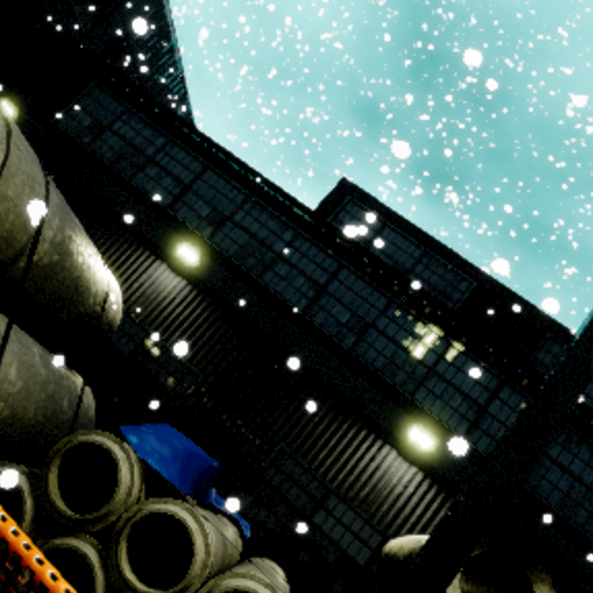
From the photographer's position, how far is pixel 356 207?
18120 mm

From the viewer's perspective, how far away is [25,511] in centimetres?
685

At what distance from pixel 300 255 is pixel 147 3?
16726 mm

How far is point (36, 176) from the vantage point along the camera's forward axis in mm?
7586

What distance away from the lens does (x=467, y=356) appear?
13696mm

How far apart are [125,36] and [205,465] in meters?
22.4

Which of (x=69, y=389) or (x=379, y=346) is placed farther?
(x=379, y=346)

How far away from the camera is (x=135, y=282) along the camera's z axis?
13.9 meters

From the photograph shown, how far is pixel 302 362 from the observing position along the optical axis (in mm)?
13405

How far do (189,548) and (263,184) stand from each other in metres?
7.58

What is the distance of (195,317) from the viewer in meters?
13.7

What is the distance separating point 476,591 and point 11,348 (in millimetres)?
6852

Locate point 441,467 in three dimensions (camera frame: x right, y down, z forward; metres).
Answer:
(2.57, 3.13, 12.82)

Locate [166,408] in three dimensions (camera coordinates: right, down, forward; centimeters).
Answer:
(-269, 220, 1316)

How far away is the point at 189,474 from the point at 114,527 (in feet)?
3.76

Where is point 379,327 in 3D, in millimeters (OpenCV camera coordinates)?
(1580, 589, 13844)

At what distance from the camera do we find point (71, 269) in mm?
9103

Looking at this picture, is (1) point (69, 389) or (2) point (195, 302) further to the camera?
(2) point (195, 302)

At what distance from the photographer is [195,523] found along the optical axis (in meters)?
6.96

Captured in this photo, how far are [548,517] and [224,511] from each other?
4.66 m
